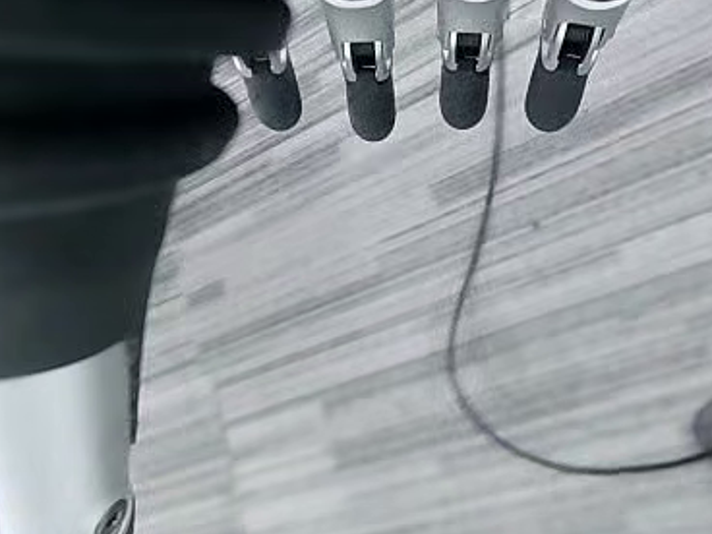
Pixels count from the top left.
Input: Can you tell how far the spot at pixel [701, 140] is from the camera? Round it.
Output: I'd estimate 23 in.
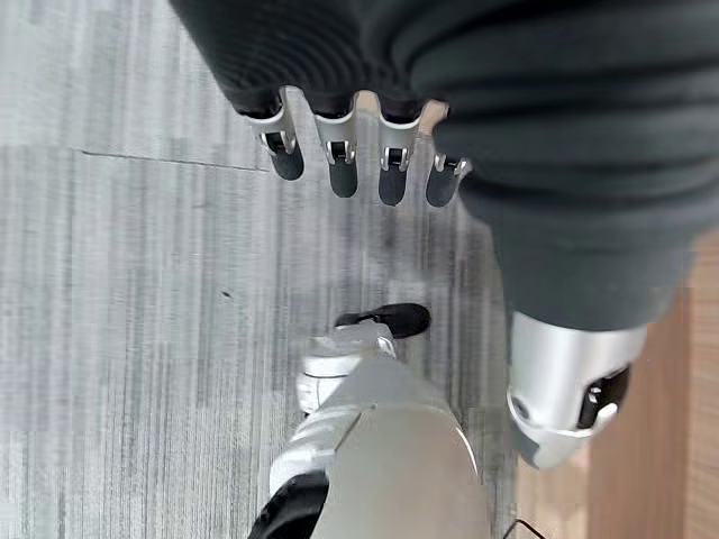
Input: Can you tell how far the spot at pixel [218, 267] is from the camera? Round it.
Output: I'd estimate 25 in.
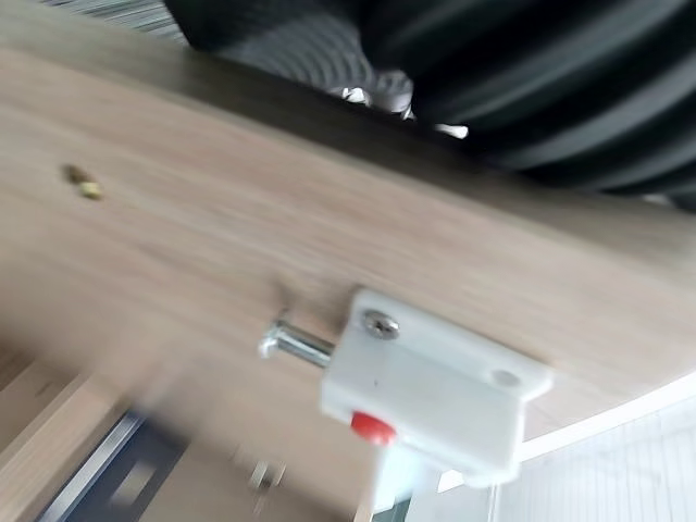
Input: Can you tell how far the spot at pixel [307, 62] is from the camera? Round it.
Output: I'd estimate 3 in.
